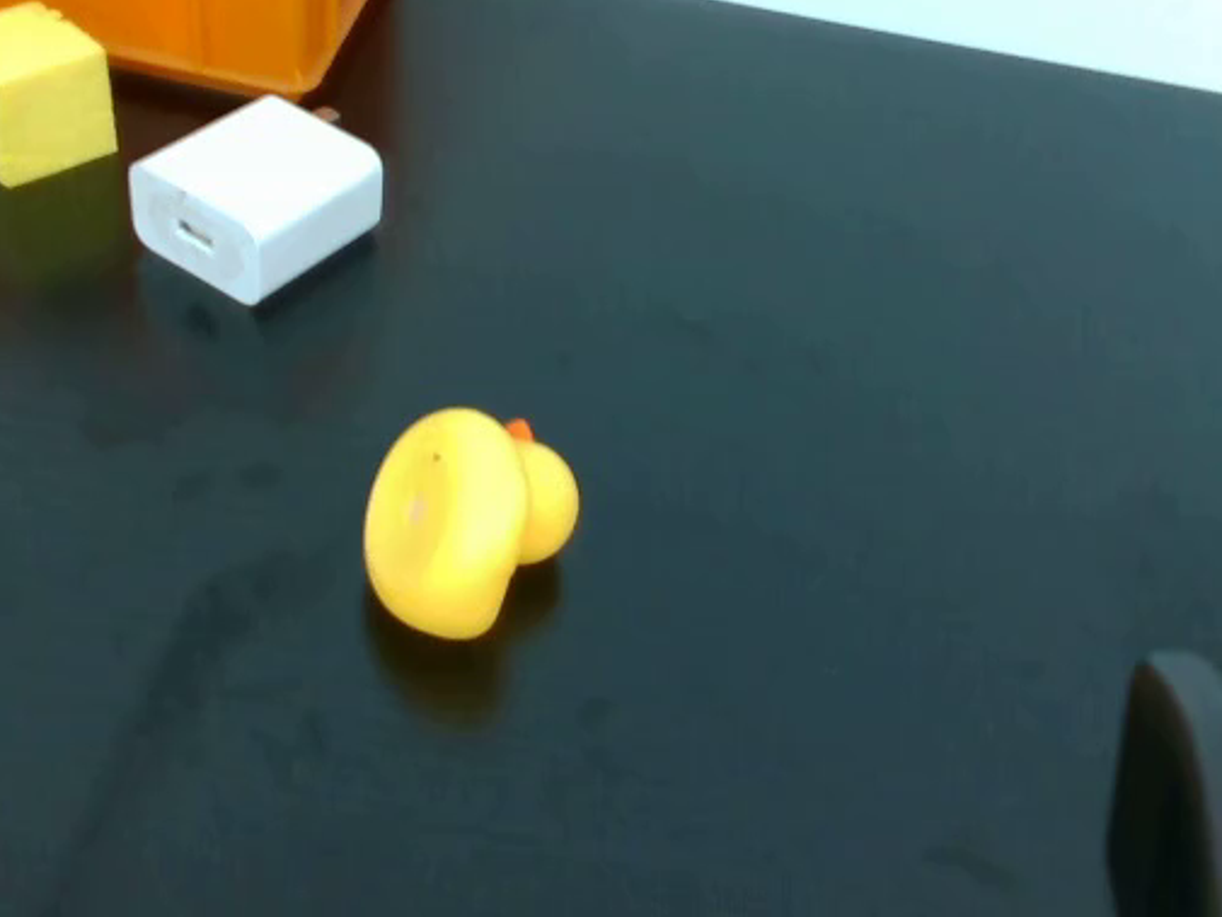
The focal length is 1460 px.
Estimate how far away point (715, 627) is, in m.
0.361
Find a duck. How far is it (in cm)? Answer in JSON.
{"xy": [470, 504], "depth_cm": 32.8}
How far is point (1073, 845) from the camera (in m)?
0.332
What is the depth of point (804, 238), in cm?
49.0
